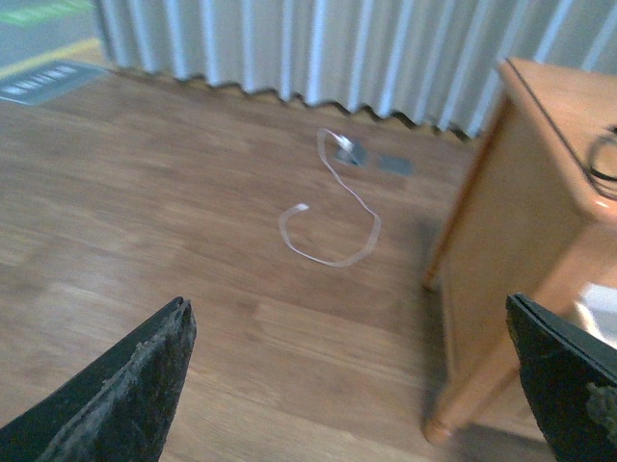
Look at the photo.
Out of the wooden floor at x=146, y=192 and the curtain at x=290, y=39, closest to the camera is the wooden floor.
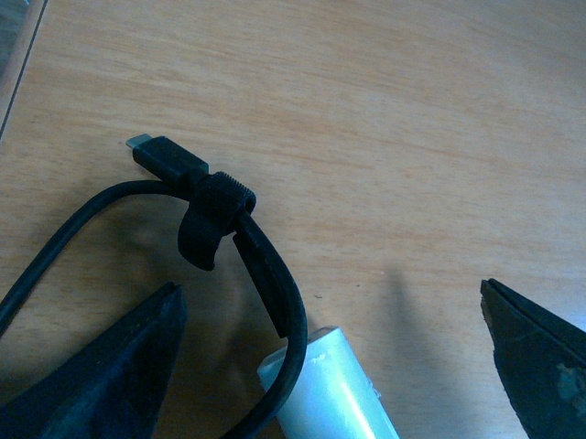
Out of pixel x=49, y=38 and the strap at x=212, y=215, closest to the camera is the strap at x=212, y=215.
